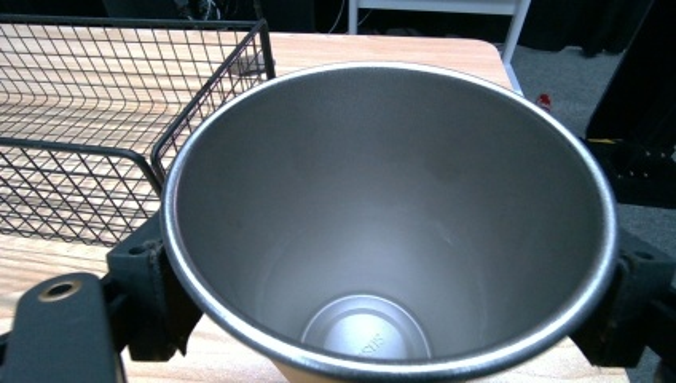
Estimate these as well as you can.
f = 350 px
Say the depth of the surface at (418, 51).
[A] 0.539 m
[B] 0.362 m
[B] 0.362 m
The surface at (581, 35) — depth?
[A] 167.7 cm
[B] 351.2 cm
[A] 167.7 cm
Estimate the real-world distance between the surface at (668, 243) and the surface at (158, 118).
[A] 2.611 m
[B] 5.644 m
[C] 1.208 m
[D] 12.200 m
[C] 1.208 m
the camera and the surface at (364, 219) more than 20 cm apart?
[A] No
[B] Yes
[A] No
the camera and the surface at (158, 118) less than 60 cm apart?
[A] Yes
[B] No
[A] Yes
